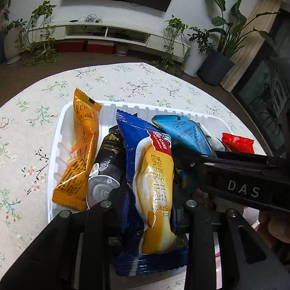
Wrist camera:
Operator: Does the dark blue roll cake packet @ (151, 174) lie farther from the camera than the white tray @ (62, 124)?
Robot: No
Operator: depth of the orange packet @ (82, 151)
I need it in m.
Robot: 0.107 m
Operator: Which sits in front relative to the camera, the black packet @ (109, 165) or point (217, 72)?
Robot: The black packet @ (109, 165)
Operator: Which sits in front relative to the camera, point (110, 41) or point (246, 134)?
Robot: Point (246, 134)
Operator: What's the range from the camera to point (114, 228)? I need it in m.
Robot: 0.060 m
Operator: Based on this photo, what's the distance between the black packet @ (109, 165) and the dark blue roll cake packet @ (151, 174)? I need it in m.
Robot: 0.041 m
Operator: closer one? point (207, 145) / point (111, 42)
Robot: Point (207, 145)
Operator: distance camera point (154, 216)
I need it in m.
Robot: 0.067 m
